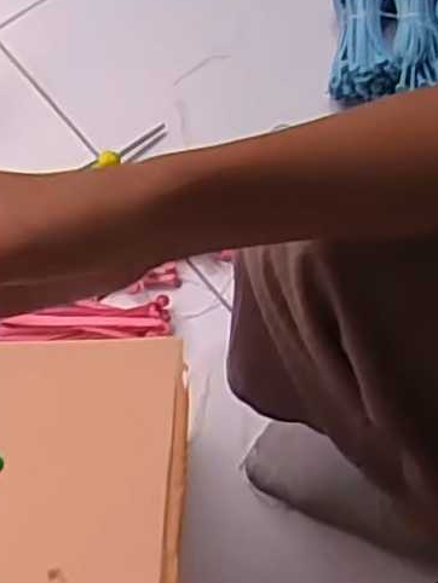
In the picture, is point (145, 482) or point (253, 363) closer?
point (145, 482)

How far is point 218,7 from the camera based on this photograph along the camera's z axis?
110.6 cm

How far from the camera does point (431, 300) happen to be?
433mm

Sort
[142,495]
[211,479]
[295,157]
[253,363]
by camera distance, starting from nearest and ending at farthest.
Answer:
[295,157]
[142,495]
[253,363]
[211,479]

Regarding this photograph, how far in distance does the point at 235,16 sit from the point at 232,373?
2.226 feet

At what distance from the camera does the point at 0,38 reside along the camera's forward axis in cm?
100.0

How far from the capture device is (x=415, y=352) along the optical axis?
0.44 m

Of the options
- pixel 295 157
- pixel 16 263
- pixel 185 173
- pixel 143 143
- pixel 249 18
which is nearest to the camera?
pixel 16 263

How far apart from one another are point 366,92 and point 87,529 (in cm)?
53.1

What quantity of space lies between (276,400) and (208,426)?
0.16 m

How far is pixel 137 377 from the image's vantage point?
0.51 meters

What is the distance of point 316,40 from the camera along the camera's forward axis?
1161 millimetres

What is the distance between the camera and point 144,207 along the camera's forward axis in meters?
0.29

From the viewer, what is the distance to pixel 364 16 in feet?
2.82

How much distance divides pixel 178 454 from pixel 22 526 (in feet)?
0.32

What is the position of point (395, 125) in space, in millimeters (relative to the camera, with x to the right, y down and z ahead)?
(80, -76, 361)

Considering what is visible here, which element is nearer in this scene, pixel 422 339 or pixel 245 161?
pixel 245 161

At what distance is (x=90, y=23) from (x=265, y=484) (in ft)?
2.12

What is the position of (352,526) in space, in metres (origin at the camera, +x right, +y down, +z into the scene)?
(0.112, 0.194, 0.693)

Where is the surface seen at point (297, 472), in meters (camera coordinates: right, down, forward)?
(0.067, 0.153, 0.712)

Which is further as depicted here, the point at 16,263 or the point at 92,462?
the point at 92,462

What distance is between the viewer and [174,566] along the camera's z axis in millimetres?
475

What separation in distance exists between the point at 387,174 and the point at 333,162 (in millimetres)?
28
